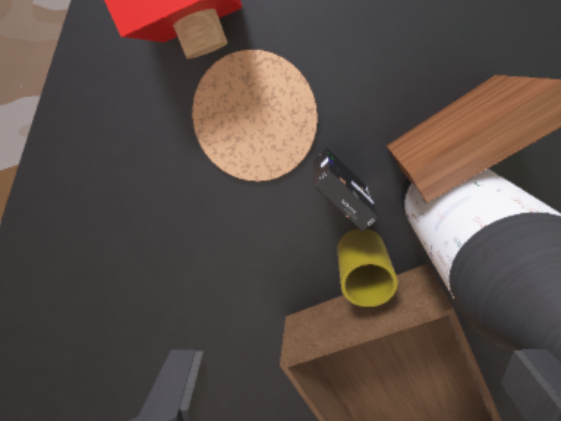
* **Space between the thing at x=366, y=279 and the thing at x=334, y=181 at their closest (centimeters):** 2.8
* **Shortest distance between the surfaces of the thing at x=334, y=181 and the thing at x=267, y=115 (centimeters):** 0.8
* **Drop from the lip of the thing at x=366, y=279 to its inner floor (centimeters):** 5.1
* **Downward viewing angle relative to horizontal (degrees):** 67
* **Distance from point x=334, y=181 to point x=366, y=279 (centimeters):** 11.2
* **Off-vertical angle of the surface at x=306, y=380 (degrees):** 1
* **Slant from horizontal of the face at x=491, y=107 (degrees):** 90
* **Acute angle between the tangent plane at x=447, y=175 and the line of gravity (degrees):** 90
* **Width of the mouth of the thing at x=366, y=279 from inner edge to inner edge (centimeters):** 3.4
